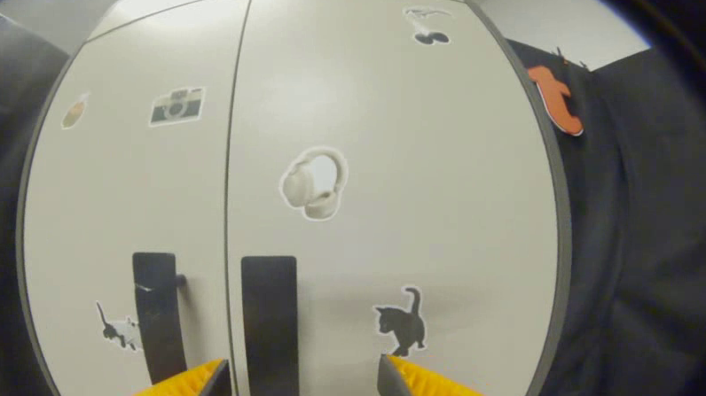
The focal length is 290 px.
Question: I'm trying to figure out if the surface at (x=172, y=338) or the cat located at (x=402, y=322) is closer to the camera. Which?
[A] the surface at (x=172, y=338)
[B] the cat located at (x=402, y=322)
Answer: A

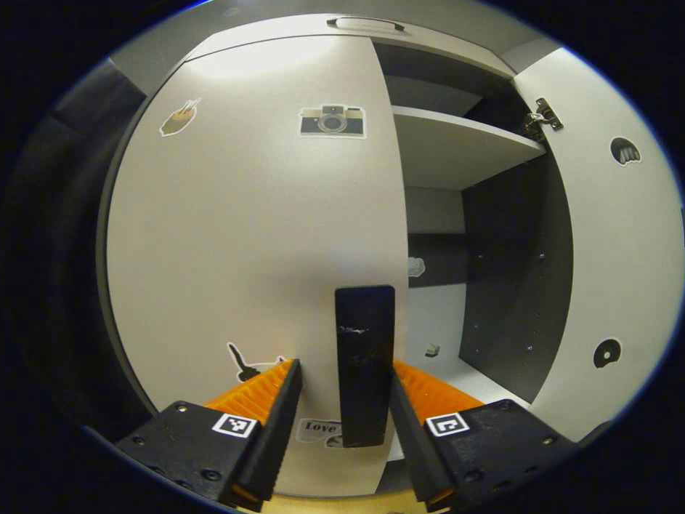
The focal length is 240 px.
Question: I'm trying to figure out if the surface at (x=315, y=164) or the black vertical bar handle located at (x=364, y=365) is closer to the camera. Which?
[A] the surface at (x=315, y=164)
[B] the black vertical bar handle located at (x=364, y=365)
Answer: B

